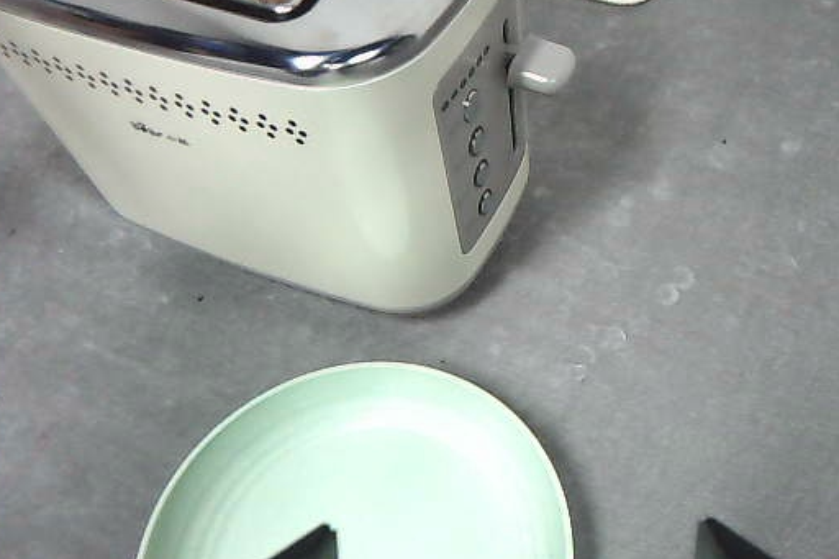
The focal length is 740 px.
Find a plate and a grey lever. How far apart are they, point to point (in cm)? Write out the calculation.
Plate: at (356, 535), depth ~ 36.6 cm
Grey lever: at (544, 63), depth ~ 34.7 cm
Difference in the image plane ~ 24.4 cm
Depth difference = 36.6 - 34.7 = 1.9 cm
Straight-line distance = sqrt(difference in the image plane**2 + depth difference**2) = sqrt(24.4**2 + 1.9**2) = 24.5 cm
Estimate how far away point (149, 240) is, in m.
0.468
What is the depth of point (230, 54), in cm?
27.8
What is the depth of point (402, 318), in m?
0.431
